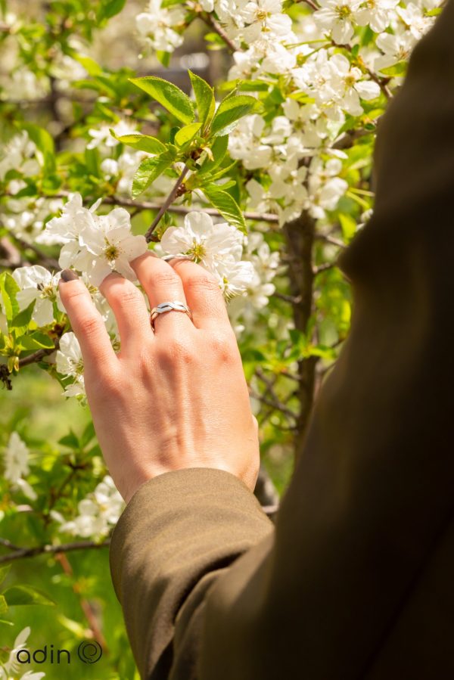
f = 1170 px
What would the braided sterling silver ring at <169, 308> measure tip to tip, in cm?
1.9 centimeters.
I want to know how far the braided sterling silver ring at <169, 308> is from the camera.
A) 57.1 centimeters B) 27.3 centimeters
A)
